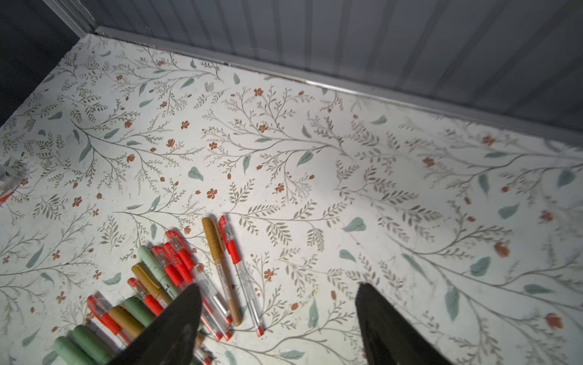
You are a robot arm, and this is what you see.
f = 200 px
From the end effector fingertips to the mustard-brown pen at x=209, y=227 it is 22 cm.
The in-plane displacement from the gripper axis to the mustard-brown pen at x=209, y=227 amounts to 11 cm left and 10 cm down.
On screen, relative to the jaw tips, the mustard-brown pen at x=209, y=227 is higher.
